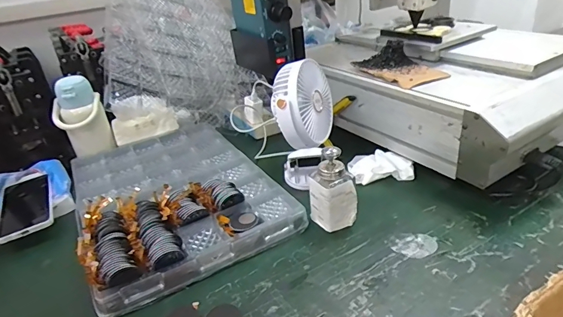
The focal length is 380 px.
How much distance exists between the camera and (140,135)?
819mm

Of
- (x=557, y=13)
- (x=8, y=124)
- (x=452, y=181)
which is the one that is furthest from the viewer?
(x=557, y=13)

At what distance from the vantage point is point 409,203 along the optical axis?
1.966 feet

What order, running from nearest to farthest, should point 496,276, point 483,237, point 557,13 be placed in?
point 496,276 < point 483,237 < point 557,13

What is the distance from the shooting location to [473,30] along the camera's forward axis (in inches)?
30.27

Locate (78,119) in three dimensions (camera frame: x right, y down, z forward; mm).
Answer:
(-402, -76, 748)

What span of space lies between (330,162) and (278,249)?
14.2 cm

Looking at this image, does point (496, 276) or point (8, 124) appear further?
point (8, 124)

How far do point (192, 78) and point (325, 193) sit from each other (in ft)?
1.517

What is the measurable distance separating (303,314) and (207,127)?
531 mm

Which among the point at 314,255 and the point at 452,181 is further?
the point at 452,181

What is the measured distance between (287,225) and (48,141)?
0.540 metres

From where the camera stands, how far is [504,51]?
73.5 cm

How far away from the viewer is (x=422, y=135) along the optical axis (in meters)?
0.619

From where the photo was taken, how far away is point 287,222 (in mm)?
543

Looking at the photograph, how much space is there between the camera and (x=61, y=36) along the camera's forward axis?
90.3 centimetres

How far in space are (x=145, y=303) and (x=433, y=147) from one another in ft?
1.571

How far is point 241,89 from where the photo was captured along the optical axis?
0.907 metres

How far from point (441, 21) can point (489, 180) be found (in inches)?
16.71

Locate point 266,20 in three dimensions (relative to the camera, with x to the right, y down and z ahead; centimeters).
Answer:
(-3.0, -26.7, 73.3)

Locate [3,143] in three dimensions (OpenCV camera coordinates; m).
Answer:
(-0.550, -0.029, 0.748)

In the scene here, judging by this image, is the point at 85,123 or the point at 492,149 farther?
the point at 85,123

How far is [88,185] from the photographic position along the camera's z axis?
70.8 centimetres
